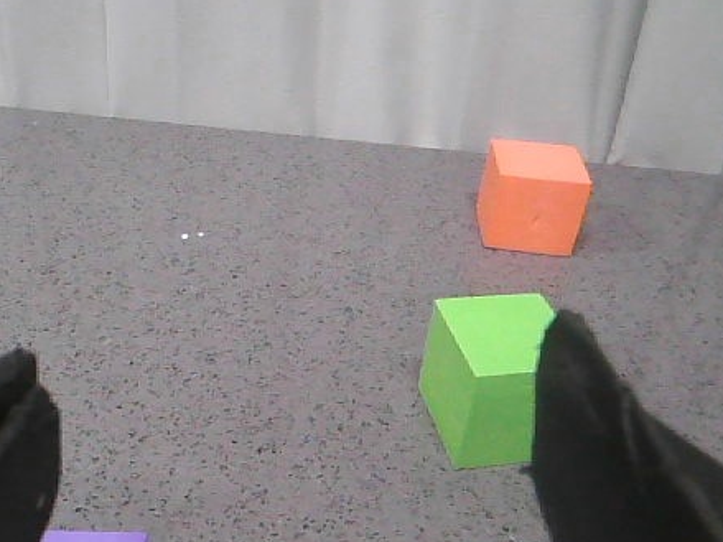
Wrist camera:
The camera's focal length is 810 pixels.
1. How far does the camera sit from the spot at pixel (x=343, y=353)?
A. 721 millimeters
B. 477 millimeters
B. 477 millimeters
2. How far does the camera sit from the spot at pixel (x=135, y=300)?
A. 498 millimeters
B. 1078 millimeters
A. 498 millimeters
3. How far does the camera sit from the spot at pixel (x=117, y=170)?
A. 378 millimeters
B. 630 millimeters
B. 630 millimeters
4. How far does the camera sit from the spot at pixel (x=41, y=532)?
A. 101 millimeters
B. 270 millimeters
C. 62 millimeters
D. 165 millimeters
A. 101 millimeters
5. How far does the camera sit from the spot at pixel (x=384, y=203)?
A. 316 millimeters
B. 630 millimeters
B. 630 millimeters
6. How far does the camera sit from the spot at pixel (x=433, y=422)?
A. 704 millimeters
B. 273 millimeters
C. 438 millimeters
C. 438 millimeters
